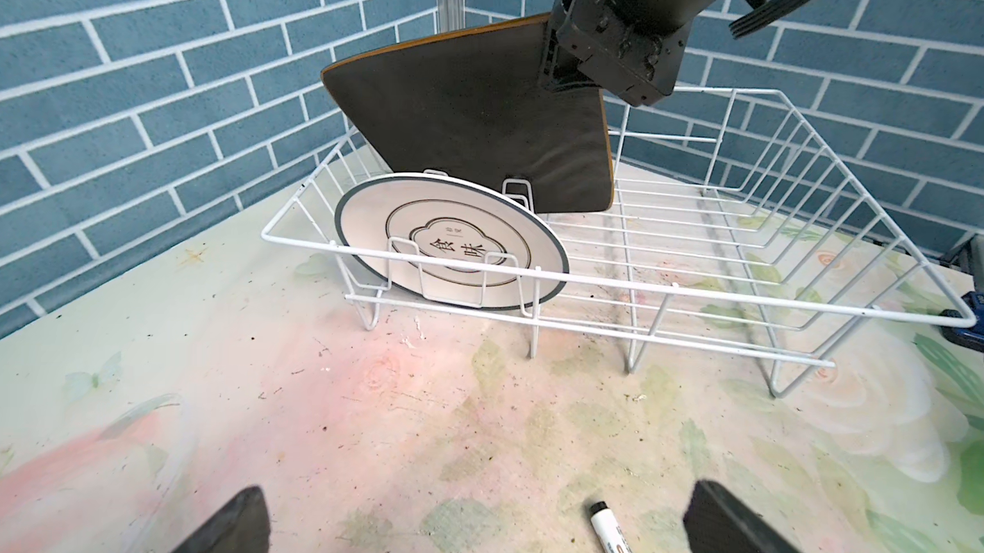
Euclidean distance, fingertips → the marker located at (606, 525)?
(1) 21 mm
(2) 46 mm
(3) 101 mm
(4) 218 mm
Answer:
(4)
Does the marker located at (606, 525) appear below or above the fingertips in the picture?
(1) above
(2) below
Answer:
(2)
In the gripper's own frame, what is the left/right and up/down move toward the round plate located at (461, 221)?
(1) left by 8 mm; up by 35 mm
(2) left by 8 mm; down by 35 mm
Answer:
(2)
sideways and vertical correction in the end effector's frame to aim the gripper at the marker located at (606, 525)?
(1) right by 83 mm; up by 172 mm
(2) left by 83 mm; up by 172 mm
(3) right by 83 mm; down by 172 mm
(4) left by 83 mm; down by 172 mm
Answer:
(3)
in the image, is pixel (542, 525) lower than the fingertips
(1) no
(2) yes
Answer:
(2)
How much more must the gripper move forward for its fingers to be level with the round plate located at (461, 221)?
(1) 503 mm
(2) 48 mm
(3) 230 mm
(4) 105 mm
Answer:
(3)
